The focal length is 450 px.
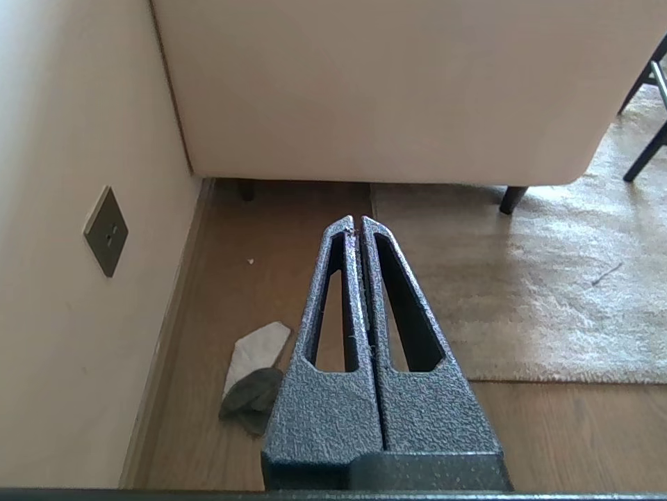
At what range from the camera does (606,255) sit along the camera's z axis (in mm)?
1065

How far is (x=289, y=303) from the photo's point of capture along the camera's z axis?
0.94 m

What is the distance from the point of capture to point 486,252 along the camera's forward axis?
1.05 m

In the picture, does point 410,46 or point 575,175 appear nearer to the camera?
point 410,46

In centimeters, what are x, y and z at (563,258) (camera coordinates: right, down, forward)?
(52.2, 1.9, 105.1)

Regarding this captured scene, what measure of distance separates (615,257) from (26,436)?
1148 millimetres

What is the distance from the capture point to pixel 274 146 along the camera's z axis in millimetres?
903

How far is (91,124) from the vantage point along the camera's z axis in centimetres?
51.4

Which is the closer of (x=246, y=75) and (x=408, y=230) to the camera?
(x=246, y=75)

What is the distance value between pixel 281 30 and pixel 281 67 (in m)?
0.06

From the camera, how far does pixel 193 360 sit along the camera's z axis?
0.84 meters

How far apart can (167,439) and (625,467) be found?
761mm

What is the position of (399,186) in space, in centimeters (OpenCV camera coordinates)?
(16.8, -16.4, 118.2)

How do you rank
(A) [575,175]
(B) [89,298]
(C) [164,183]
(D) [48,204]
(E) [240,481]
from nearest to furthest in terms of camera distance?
(D) [48,204], (B) [89,298], (E) [240,481], (C) [164,183], (A) [575,175]

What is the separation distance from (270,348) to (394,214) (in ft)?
1.50

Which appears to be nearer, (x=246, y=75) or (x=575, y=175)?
(x=246, y=75)

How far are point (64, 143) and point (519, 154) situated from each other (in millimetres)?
808

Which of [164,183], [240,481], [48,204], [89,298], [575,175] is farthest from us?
[575,175]

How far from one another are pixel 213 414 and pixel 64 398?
34.3 cm

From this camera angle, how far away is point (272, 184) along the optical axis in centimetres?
117.4

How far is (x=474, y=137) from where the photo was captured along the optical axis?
89.9cm

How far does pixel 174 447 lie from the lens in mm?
735

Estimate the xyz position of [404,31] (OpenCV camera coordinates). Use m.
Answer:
(0.113, -0.352, 0.743)
